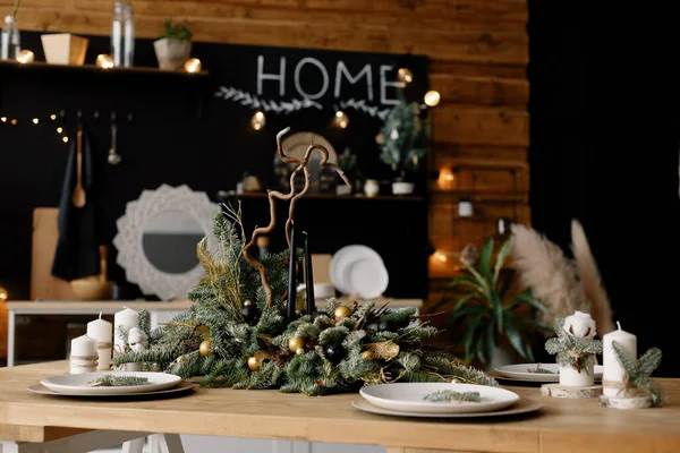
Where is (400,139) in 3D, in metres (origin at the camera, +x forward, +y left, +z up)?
(5.21, -0.37, 0.52)

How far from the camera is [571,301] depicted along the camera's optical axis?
16.2ft

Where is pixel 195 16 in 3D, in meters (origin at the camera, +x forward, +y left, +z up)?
(5.30, 0.89, 1.29)

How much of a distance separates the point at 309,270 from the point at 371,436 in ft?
2.32

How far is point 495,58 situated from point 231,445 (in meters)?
3.14

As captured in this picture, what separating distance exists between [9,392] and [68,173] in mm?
3328

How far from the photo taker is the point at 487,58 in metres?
5.67

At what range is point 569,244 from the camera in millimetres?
5336

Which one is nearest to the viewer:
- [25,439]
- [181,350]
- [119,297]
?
[25,439]

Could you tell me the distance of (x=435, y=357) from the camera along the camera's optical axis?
190 cm

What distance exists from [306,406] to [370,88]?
13.2 feet

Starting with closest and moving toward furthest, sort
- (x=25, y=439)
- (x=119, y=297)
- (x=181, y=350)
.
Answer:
(x=25, y=439) < (x=181, y=350) < (x=119, y=297)

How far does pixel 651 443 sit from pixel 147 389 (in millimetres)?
959

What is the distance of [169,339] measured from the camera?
212 cm

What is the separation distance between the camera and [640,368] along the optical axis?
5.37ft

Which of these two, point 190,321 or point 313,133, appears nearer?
point 190,321

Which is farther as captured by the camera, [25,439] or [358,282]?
[358,282]

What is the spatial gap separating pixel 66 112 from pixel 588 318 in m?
4.05

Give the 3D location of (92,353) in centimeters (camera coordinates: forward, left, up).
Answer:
(208, 60, -31)

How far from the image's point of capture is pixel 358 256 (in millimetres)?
5262

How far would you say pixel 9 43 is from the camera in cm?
489

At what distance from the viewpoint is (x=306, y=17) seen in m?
5.46

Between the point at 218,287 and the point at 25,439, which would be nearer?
the point at 25,439
